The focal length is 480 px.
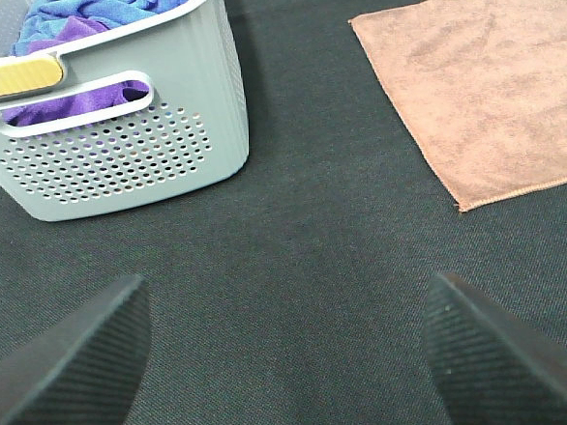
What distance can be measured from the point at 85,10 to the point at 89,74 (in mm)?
218

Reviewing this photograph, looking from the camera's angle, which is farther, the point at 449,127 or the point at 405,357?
the point at 449,127

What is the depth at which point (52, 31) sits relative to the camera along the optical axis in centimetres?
49.8

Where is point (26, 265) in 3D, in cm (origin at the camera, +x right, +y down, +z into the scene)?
(-23.7, 4.8, 45.0)

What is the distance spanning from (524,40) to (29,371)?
1.985ft

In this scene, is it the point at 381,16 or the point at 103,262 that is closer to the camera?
the point at 103,262

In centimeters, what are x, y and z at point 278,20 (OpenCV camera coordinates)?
(-0.7, -26.1, 63.8)

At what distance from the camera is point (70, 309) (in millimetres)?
415

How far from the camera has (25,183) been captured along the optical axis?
41.7 cm

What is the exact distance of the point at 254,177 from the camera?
475 mm

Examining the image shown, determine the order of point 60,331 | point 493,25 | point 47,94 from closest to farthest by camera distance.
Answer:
point 60,331 < point 47,94 < point 493,25

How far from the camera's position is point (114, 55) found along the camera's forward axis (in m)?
0.332

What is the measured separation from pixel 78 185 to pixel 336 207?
232 millimetres

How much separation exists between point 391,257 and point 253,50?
344 mm

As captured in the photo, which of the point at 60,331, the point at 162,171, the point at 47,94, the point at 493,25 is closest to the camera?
the point at 60,331

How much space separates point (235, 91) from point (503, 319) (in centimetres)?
36.7

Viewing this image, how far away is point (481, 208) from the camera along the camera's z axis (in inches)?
16.41

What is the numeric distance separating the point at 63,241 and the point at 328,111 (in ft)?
0.979

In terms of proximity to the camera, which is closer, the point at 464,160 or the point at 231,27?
the point at 464,160

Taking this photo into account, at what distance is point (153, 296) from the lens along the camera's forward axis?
1.350 feet

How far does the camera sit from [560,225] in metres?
0.397

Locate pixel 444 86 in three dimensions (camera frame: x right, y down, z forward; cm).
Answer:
(17.6, -13.8, 51.5)

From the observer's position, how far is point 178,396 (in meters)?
0.359
